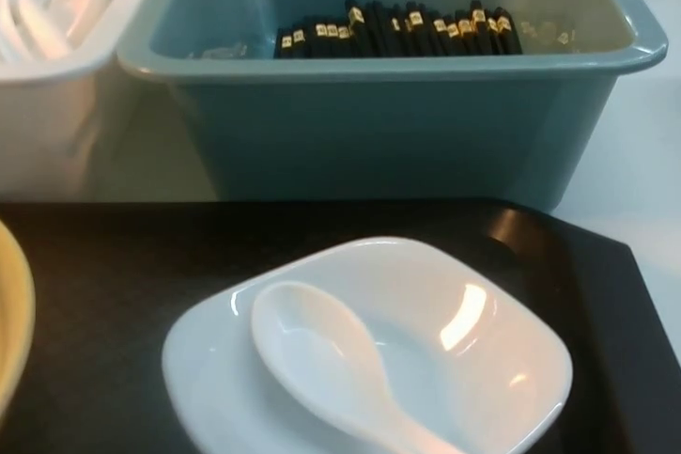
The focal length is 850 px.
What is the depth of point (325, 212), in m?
0.396
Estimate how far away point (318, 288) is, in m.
0.309
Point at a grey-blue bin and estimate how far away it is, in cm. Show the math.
Pixel: (389, 127)
Opposite edges: (167, 86), (612, 86)
Size in pixels = 612 − 167 = 445 px
Physical size ≈ 18.2 cm
Distance from the camera = focal length × physical size / size in pixels = 850 × 18.2 / 445 = 34.8 cm
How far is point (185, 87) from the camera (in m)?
0.347
